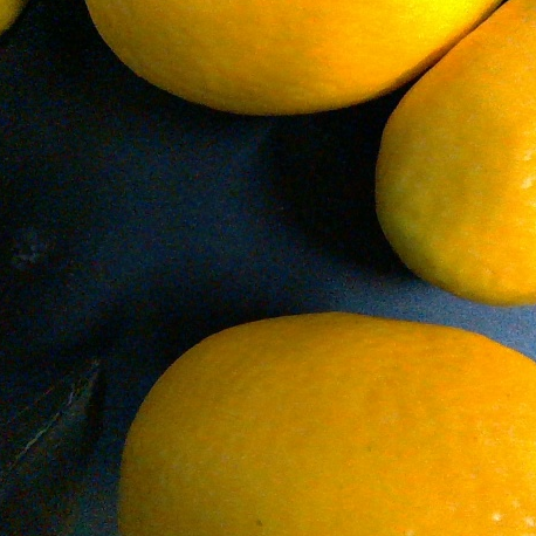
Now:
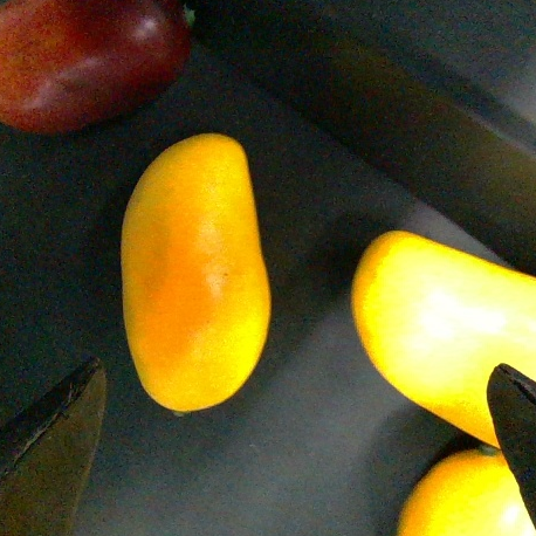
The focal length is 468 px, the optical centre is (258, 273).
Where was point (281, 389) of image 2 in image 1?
out of view
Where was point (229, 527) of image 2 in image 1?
out of view
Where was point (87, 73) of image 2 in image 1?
out of view
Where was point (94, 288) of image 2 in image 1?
out of view
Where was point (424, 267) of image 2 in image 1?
out of view
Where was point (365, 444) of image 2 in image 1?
out of view
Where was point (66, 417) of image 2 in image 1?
on the gripper
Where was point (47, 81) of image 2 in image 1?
out of view
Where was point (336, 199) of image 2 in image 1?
out of view
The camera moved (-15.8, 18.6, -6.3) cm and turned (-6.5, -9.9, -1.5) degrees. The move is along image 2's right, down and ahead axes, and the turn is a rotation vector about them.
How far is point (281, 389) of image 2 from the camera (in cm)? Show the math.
Match in image 1: out of view, so can't triangulate
Depth ~ 21.3 cm
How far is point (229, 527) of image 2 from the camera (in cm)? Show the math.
Match in image 1: out of view, so can't triangulate
Depth ~ 21.4 cm
